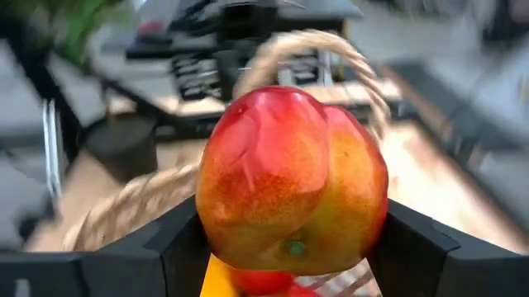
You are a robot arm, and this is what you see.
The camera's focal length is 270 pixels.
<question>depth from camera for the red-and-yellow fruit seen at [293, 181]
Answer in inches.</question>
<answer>Roughly 2.8 in from the viewpoint.</answer>
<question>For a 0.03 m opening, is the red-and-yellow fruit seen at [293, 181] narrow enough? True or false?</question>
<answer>False.</answer>
